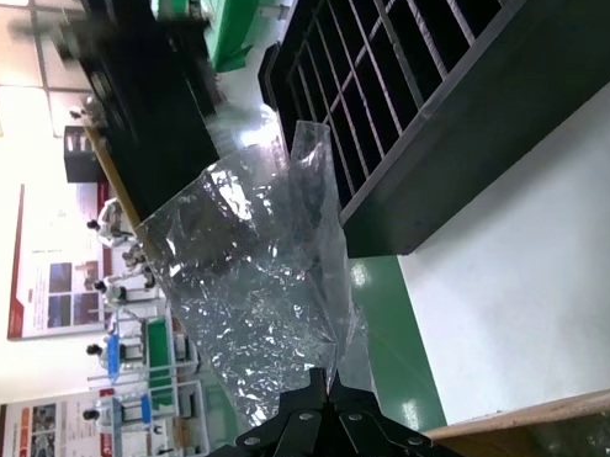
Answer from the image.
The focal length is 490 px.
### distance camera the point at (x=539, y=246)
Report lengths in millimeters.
It's about 476 mm away.

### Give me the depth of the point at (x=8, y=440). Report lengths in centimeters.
663.4 cm or so.

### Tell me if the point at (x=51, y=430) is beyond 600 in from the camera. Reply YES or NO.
NO

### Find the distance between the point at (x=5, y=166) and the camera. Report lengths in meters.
8.006 m from the camera.

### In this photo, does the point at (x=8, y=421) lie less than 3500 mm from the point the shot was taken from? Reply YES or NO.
NO

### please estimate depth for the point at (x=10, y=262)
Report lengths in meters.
Its depth is about 7.495 m.

